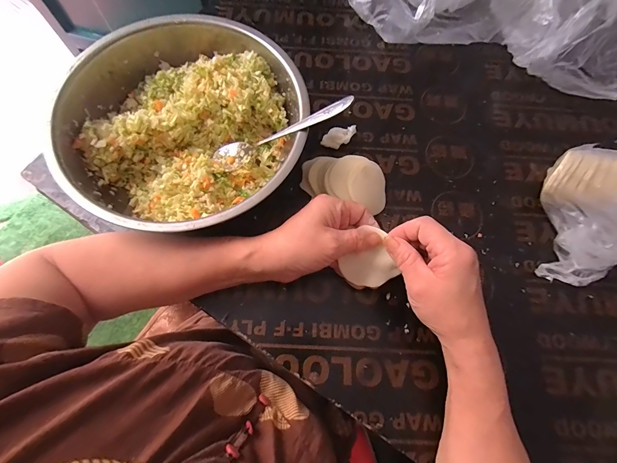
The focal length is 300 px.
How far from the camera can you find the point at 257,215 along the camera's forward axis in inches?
13.83

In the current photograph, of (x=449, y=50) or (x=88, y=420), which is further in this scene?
(x=449, y=50)

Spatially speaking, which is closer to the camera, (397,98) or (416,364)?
(416,364)

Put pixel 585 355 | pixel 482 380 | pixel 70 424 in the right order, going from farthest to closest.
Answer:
pixel 585 355, pixel 482 380, pixel 70 424

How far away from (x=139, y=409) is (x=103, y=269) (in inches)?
5.24

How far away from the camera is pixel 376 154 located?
38.9cm

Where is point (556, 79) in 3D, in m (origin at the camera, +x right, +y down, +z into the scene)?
(0.336, -0.207, 0.421)

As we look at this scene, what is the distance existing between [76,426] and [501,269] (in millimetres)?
402

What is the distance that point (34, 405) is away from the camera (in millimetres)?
156

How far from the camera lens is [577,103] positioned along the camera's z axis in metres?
0.435

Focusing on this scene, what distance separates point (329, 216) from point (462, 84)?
1.036 ft

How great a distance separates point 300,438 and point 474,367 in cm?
15.7

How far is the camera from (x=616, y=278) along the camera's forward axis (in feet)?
1.151

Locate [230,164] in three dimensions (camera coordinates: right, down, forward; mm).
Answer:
(-90, -77, 343)

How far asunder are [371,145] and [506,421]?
313 millimetres

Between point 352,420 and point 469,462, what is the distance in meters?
0.264

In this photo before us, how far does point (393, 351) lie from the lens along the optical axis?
12.39 inches

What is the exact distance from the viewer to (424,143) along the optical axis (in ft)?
1.305

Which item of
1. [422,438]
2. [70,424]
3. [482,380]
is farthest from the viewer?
[422,438]

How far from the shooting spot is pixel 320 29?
17.72 inches

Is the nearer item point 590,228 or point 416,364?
point 416,364

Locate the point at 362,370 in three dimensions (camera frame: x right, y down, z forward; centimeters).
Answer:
(5.5, 14.3, 30.6)

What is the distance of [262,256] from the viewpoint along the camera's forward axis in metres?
0.264
